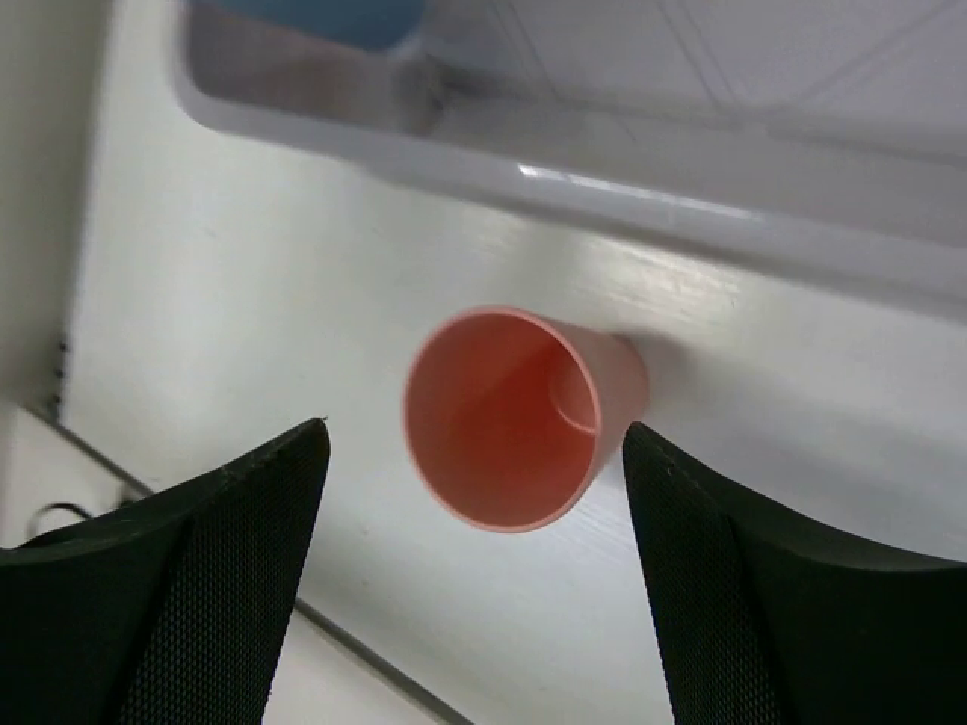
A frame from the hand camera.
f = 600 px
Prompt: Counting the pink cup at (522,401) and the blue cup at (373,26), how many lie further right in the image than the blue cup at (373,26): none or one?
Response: One.

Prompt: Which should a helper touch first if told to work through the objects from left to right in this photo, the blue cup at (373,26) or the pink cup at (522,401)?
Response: The blue cup.

